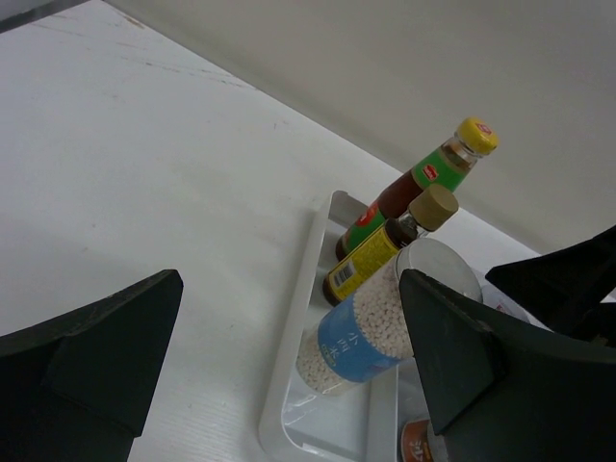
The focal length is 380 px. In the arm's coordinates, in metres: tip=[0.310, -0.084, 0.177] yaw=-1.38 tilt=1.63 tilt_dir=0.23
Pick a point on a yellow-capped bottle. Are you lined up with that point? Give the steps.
Yellow-capped bottle: pixel (449, 163)
Where the gripper would land if it went straight down: (180, 406)
Offset right in the picture ≈ 0.141 m
Offset up in the picture ≈ 0.163 m
Picture right, in the arm's axes = (cos(yaw), sin(yaw)) = (cos(-1.38), sin(-1.38)) = (0.190, -0.982)
Picture up, in the arm's axes = (-sin(yaw), cos(yaw)) = (0.982, 0.190)
Move = offset right · picture right + offset up · picture up = 0.141 · (0.190, -0.982) + 0.163 · (0.982, 0.190) = (0.187, -0.107) m
New position = tip + move = (0.310, -0.084) + (0.187, -0.107) = (0.497, -0.191) m
Distance to move = √(0.187² + (-0.107)²) = 0.215 m
Lined up (within 0.02 m)? 0.215 ≥ 0.02, so no
